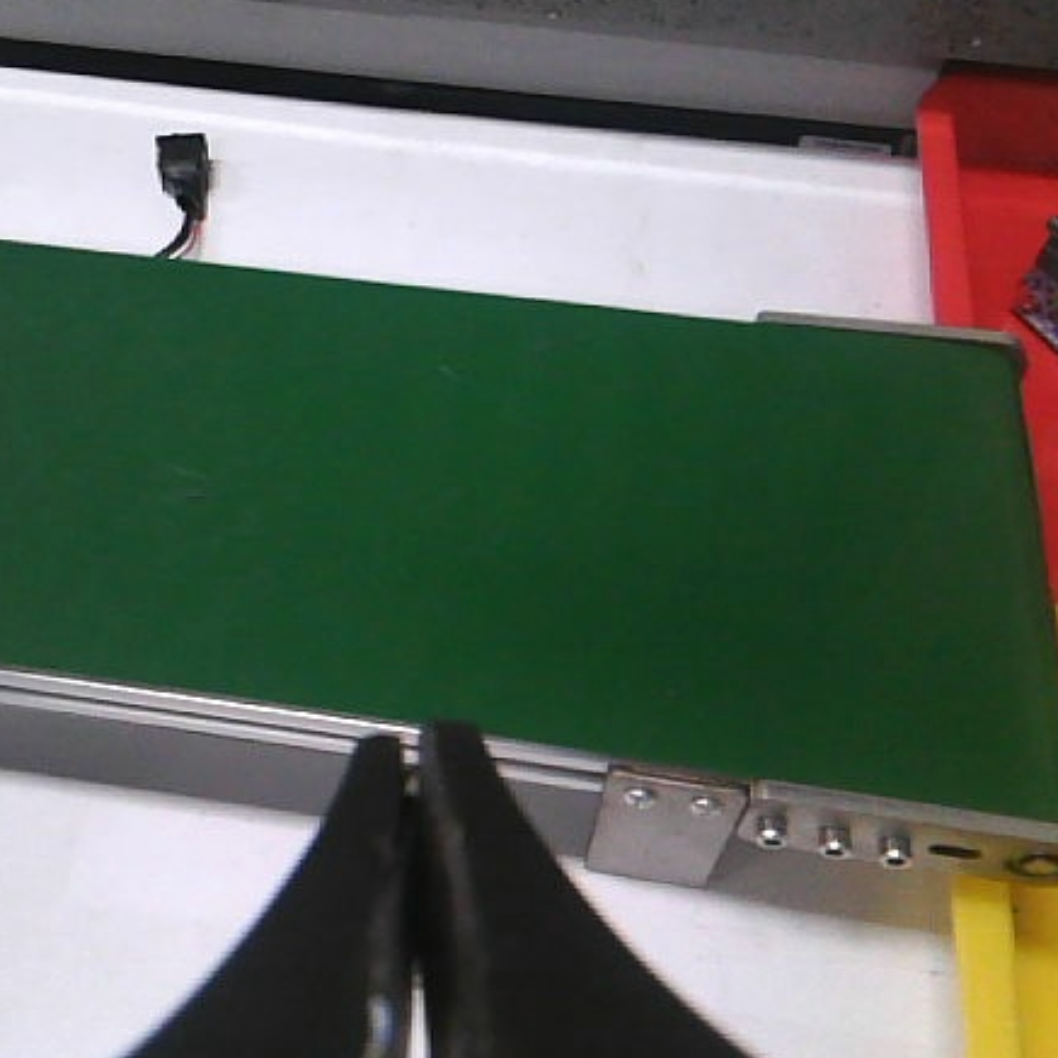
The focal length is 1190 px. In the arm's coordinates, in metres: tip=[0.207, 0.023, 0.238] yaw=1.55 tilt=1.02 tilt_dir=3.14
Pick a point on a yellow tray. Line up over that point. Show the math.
Yellow tray: at (1044, 955)
Where the gripper would land: below the picture
Offset right in the picture ~ 0.154 m
Offset up in the picture ~ 0.053 m
Picture right, in the arm's axes = (cos(yaw), sin(yaw)) = (cos(1.55), sin(1.55)) = (0.021, 1.000)
Picture up, in the arm's axes = (-sin(yaw), cos(yaw)) = (-1.000, 0.021)
Move = offset right * picture right + offset up * picture up = 0.154 * (0.021, 1.000) + 0.053 * (-1.000, 0.021) = (-0.050, 0.155) m
Goal = tip + move = (0.207, 0.023) + (-0.050, 0.155) = (0.157, 0.178) m
Length of the move = sqrt((-0.050)**2 + 0.155**2) = 0.163 m
Already lined up (within 0.02 m)? 0.163 >= 0.02, so no
